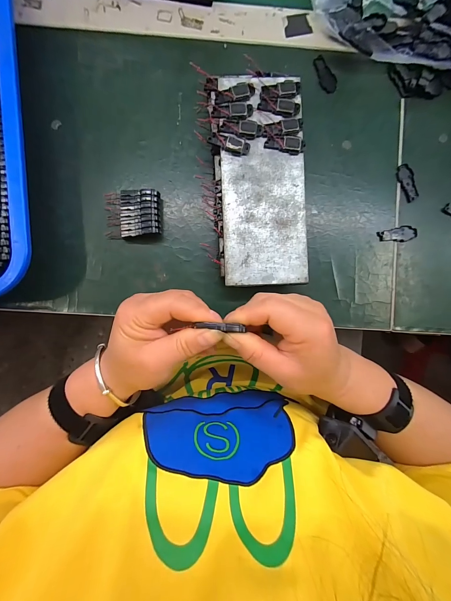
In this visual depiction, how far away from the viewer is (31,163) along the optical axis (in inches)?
10.50

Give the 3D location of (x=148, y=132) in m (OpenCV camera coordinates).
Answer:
(-0.081, -0.177, 0.278)

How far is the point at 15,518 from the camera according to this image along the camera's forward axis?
0.17 metres

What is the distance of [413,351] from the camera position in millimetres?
957

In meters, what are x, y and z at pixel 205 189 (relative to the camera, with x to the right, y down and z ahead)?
(-0.021, -0.116, 0.277)

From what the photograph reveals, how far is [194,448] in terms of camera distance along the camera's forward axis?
213mm

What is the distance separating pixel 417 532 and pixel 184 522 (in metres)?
0.16

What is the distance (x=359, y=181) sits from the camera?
282mm

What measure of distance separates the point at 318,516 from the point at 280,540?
0.03 m

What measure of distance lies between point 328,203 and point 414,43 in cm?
18.8

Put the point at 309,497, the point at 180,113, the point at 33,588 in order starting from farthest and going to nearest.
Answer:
the point at 180,113
the point at 309,497
the point at 33,588

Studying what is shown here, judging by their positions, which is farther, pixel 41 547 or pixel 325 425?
pixel 325 425

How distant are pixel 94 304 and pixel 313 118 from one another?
29.9 centimetres

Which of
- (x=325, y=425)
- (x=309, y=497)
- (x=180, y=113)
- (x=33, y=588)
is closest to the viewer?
(x=33, y=588)

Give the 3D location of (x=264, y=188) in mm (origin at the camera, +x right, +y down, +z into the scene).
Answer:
(37, -107, 253)

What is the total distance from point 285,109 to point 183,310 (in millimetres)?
213

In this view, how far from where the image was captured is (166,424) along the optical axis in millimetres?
224

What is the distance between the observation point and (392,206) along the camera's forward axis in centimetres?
28.5

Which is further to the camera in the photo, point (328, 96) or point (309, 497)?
point (328, 96)

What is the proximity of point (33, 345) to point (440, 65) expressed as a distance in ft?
4.55

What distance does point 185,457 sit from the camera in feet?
0.68

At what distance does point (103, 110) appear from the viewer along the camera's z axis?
0.28 m
